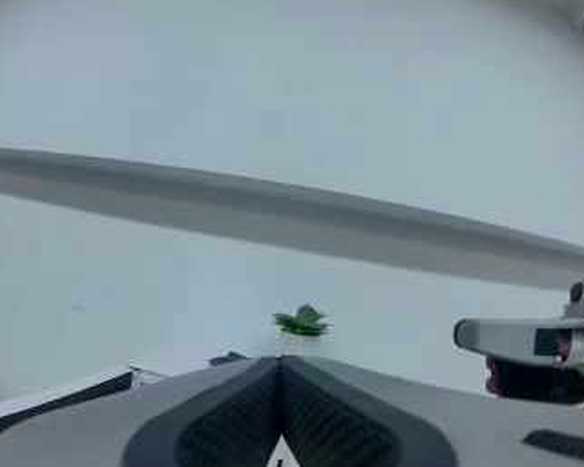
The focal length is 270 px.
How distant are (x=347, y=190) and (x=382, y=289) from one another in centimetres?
34.5

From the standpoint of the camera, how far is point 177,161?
0.720 m

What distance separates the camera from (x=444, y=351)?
0.829 meters

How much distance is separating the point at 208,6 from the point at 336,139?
0.748m

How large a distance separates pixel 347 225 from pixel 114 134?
79.5 cm

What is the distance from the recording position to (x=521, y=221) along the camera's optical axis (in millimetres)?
751

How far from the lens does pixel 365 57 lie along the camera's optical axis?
0.812 meters

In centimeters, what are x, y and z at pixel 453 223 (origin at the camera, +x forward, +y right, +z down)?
(80.8, 51.0, -3.0)

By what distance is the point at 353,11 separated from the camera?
2.805 feet

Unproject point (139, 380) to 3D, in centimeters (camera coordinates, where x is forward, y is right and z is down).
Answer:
(47.4, -30.3, 30.0)

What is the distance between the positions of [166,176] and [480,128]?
104.3 cm

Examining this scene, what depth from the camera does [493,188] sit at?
2.495 feet

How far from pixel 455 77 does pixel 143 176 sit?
44.84 inches

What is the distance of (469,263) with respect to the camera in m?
0.877

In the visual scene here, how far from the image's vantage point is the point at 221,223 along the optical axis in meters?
0.857

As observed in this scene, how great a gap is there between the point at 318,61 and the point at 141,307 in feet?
3.225

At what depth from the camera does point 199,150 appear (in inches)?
28.69

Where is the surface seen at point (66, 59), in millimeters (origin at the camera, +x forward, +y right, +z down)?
(780, -887, -693)
